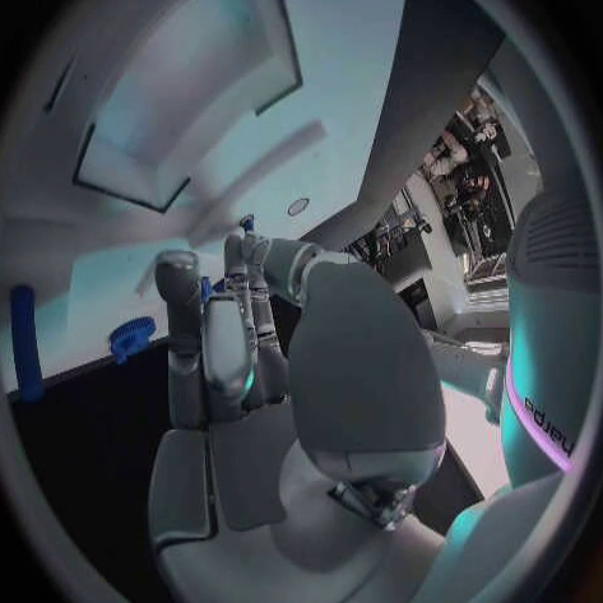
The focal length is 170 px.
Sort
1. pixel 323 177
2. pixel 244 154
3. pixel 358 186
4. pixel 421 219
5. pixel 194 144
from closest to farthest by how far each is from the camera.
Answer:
pixel 194 144
pixel 244 154
pixel 323 177
pixel 358 186
pixel 421 219

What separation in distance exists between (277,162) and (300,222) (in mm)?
100

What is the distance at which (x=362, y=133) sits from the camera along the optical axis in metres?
0.09

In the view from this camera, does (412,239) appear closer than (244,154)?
No

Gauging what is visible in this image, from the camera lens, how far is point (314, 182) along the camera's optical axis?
0.413 feet

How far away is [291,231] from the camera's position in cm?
19.5

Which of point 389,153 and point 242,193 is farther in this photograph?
point 389,153

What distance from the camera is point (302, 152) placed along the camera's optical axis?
0.09m

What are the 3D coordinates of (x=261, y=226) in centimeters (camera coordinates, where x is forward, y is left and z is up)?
(14.6, 3.5, 5.4)

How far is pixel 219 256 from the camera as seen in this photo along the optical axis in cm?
14.8

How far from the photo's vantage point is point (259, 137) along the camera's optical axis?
0.210 ft

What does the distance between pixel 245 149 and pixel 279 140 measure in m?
0.02

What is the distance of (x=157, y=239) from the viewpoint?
0.257 feet

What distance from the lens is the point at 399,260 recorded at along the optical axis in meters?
1.42

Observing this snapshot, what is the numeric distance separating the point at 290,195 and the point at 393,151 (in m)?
0.12

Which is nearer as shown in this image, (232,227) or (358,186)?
(232,227)

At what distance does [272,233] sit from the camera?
6.82 inches

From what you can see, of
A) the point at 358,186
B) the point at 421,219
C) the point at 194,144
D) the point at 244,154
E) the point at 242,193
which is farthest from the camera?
the point at 421,219

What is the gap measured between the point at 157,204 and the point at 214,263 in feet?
0.36

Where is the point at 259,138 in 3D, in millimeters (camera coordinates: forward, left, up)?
(65, 19, 61)

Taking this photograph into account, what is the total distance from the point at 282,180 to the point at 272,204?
0.02m

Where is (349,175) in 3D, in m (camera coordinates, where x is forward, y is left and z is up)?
(0.143, -0.047, 0.096)

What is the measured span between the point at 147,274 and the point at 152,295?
38 millimetres
